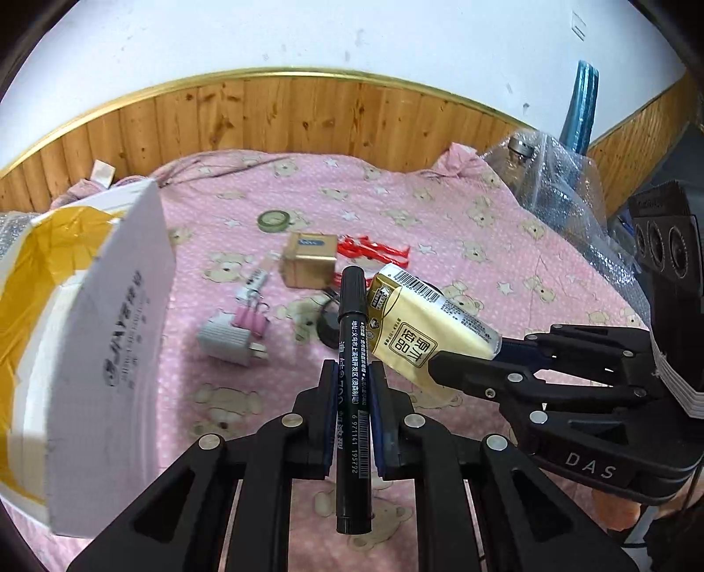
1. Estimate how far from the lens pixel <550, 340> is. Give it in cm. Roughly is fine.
12 centimetres
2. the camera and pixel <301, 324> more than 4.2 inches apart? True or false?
True
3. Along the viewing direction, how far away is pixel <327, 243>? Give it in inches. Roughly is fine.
11 inches
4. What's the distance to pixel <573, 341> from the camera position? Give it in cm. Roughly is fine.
11 centimetres
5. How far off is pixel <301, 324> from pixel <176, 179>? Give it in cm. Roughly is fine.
43 centimetres
